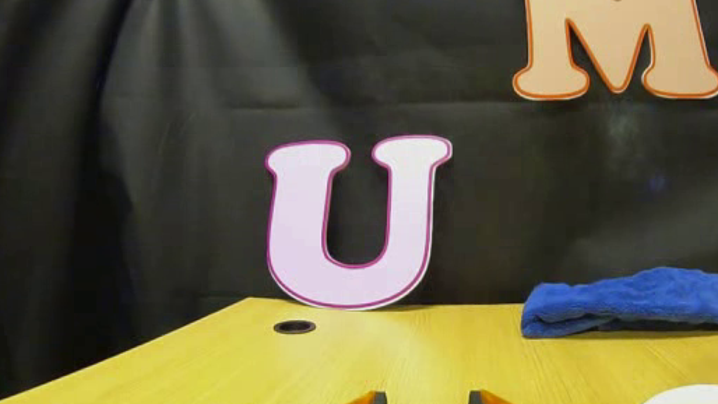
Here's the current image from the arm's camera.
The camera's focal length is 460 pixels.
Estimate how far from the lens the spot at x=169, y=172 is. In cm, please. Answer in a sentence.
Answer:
Relative to the camera, the spot at x=169, y=172 sits at a depth of 78 centimeters.
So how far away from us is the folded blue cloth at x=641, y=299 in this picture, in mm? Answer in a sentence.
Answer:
Measured from the camera, the folded blue cloth at x=641, y=299 is 442 millimeters away.
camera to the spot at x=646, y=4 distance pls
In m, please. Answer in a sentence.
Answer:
The spot at x=646, y=4 has a depth from the camera of 0.59 meters.
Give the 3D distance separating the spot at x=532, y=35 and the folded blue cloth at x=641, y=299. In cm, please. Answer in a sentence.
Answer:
The distance separating the spot at x=532, y=35 and the folded blue cloth at x=641, y=299 is roughly 50 centimeters.
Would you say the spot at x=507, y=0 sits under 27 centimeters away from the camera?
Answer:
No
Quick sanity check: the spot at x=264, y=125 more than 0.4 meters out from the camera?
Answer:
Yes
